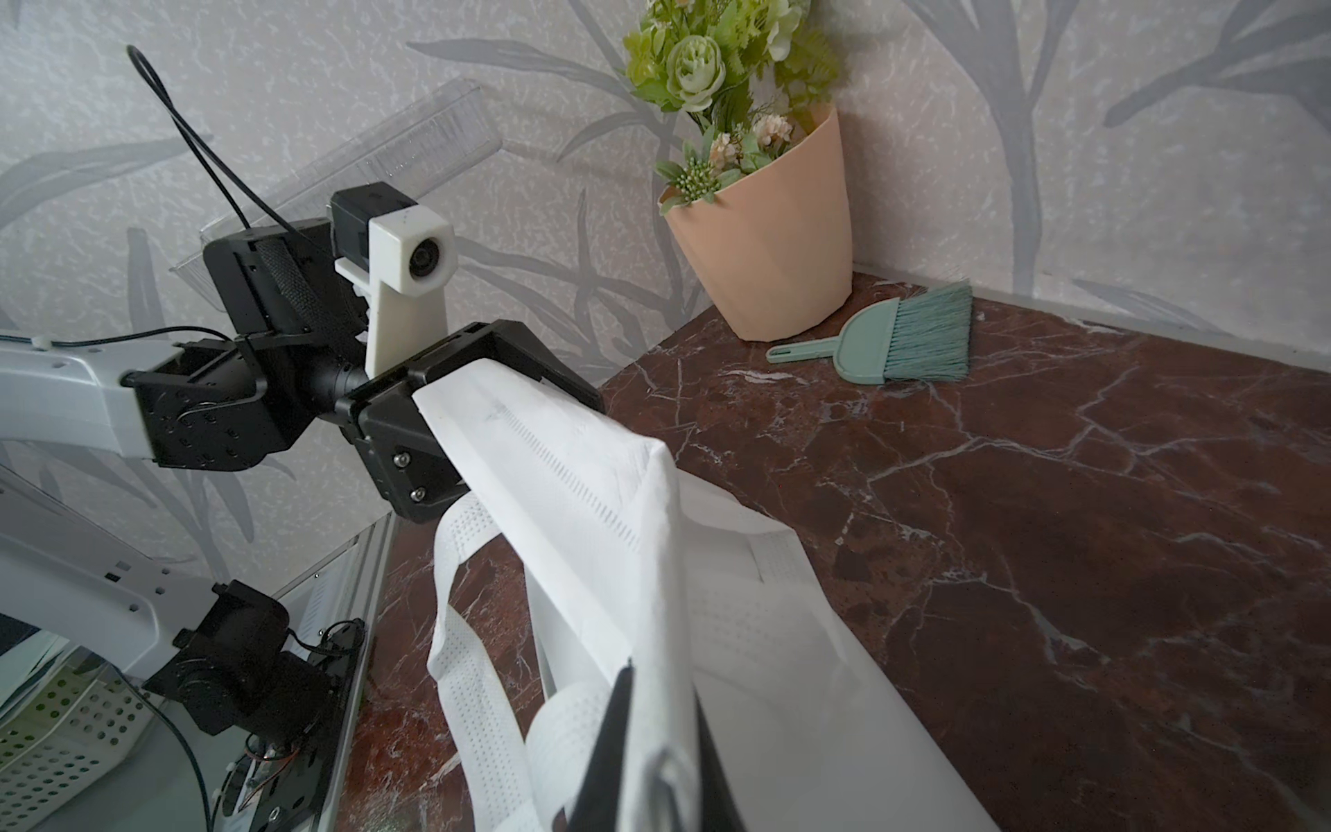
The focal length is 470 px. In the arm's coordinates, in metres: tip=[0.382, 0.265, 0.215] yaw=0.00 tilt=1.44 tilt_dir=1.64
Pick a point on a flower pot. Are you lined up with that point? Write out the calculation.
Flower pot: at (764, 244)
Where the gripper would land if lowered straight down: (653, 686)
Gap right in the image ≈ 0.082 m
Gap up in the image ≈ 0.432 m
Image right, in the arm's axes = (cos(yaw), sin(yaw)) = (cos(0.00), sin(0.00)) = (1.000, 0.000)
Image up, in the arm's axes = (-sin(yaw), cos(yaw)) = (0.000, 1.000)
Move = gap right · image right + gap up · image up = 0.082 · (1.000, 0.000) + 0.432 · (0.000, 1.000) = (0.082, 0.432) m
Target = tip + move = (0.382, 0.265) + (0.082, 0.432) = (0.464, 0.697) m
Length of the move = √(0.082² + 0.432²) = 0.440 m
Lined up (within 0.02 m)? 0.440 ≥ 0.02, so no
